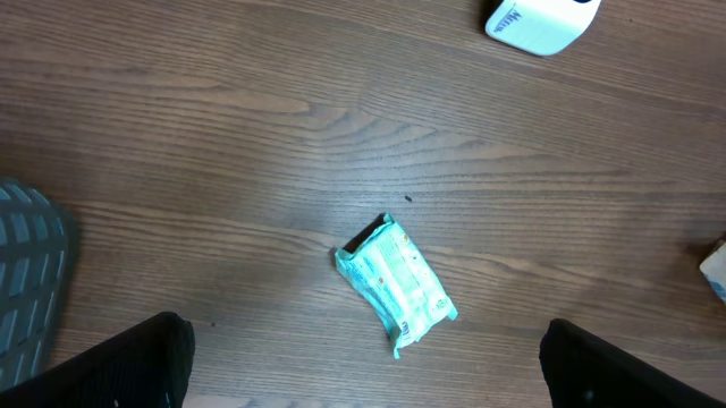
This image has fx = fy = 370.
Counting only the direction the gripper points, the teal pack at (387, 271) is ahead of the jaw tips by 8 inches.
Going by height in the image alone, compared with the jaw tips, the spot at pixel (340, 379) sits lower.
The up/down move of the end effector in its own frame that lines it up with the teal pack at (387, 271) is 5 inches down.
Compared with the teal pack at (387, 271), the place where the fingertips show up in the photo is lower.
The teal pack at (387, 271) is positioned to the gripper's right.
